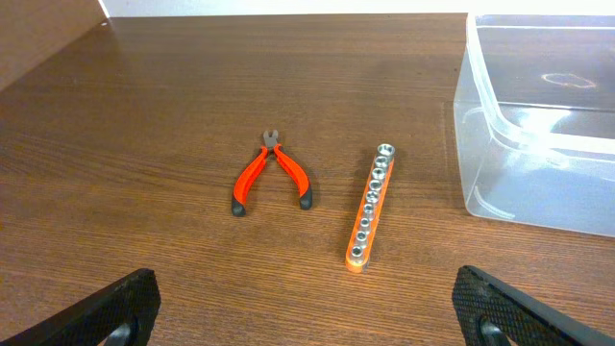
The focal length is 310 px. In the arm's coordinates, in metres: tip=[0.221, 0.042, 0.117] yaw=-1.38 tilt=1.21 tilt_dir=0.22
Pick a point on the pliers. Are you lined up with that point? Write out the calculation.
Pliers: pixel (272, 147)
Where the gripper would land, going straight down: below the picture
Offset right in the picture: about -0.045 m
Offset up in the picture: about 0.198 m
Picture right, in the arm's axes = (cos(yaw), sin(yaw)) = (cos(-1.38), sin(-1.38)) = (0.190, -0.982)
Picture up, in the arm's axes = (-sin(yaw), cos(yaw)) = (0.982, 0.190)
Move = offset right * picture right + offset up * picture up = -0.045 * (0.190, -0.982) + 0.198 * (0.982, 0.190) = (0.186, 0.082) m
Target = tip + move = (0.221, 0.042) + (0.186, 0.082) = (0.407, 0.124) m
Length of the move = sqrt(0.186^2 + 0.082^2) = 0.203 m
Lined up (within 0.02 m)? 0.203 >= 0.02, so no
